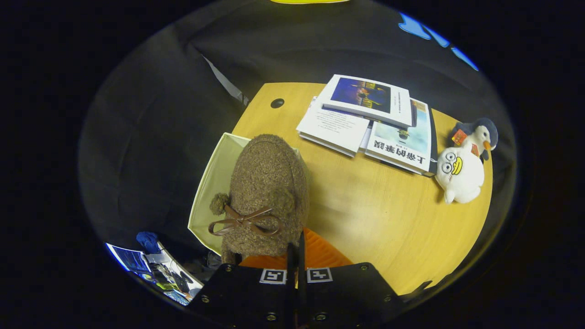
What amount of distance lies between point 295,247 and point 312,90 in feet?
1.998

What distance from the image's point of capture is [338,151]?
40.9cm

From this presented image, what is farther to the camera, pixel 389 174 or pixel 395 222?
pixel 389 174

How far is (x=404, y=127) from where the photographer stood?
0.292 meters

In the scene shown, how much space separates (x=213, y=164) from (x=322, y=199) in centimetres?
28.3

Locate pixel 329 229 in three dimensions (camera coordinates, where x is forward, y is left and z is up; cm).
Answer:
(34.6, -8.1, -17.1)

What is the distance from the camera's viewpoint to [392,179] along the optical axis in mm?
343

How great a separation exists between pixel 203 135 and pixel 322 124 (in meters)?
0.719

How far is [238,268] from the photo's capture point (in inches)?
2.52

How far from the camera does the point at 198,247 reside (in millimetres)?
871

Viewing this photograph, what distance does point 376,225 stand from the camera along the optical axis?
1.037ft

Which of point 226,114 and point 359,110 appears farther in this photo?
point 226,114

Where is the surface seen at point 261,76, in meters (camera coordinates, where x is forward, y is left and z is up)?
(0.595, 0.180, 0.536)

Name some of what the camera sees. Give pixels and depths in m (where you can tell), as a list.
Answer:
- brown fuzzy shoe [267, 192]
- penguin plush [480, 135]
- pale yellow-green storage box [212, 192]
- white duck plush [459, 176]
- round wooden table [374, 214]: 0.327 m

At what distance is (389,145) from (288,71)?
21.51 inches

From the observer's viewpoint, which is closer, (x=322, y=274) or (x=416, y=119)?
(x=322, y=274)

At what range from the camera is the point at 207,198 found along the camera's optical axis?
0.305m

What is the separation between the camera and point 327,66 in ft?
1.425
